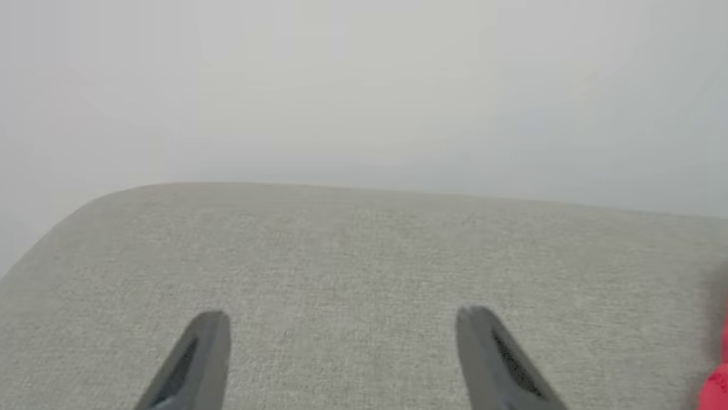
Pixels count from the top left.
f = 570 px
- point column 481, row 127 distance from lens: 0.58 m.
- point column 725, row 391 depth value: 0.26 m.
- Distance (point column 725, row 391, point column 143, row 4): 0.55 m.
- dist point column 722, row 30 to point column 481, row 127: 0.23 m.
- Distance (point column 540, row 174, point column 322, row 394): 0.41 m.
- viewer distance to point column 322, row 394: 0.27 m.
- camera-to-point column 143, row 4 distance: 0.55 m.
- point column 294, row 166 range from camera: 0.62 m.
